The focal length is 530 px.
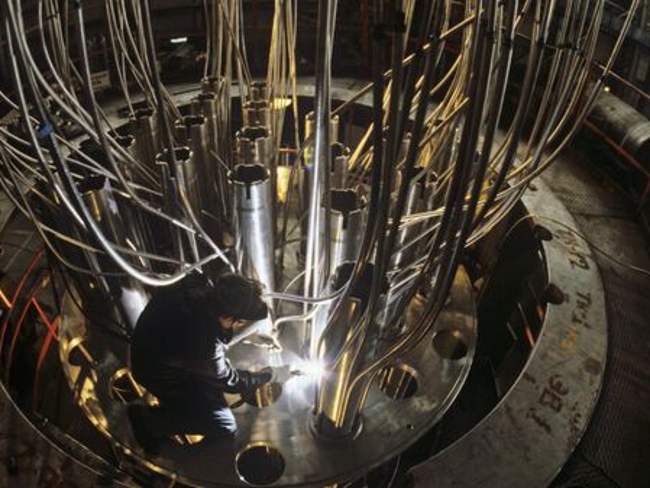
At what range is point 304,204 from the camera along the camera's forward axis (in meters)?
3.83

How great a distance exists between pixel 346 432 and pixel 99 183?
77.7 inches

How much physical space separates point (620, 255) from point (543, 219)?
605 mm

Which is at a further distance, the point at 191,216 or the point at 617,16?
the point at 617,16

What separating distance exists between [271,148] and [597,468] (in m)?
2.74

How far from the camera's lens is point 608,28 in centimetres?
597

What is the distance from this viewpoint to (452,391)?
127 inches

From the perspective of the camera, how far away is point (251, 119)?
3.95 m

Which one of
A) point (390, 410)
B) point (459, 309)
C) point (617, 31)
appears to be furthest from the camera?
point (617, 31)

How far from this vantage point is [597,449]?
9.74ft

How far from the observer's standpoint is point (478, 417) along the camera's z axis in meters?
4.71

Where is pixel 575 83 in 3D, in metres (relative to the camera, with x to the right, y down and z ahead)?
(1.26, -0.81, 2.69)

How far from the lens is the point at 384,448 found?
2.98m

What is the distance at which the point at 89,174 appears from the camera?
325cm

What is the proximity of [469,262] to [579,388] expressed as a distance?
2.15m

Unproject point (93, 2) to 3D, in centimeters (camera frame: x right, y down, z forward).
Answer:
(-322, -336, 731)

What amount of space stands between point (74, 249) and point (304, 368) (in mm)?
1595

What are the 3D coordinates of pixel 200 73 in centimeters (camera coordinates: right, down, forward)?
(-161, -221, 683)

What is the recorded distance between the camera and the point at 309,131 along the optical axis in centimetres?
363

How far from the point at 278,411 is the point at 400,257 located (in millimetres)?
1233

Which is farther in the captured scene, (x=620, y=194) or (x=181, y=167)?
(x=620, y=194)

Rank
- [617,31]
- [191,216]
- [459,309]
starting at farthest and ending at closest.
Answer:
[617,31] → [459,309] → [191,216]
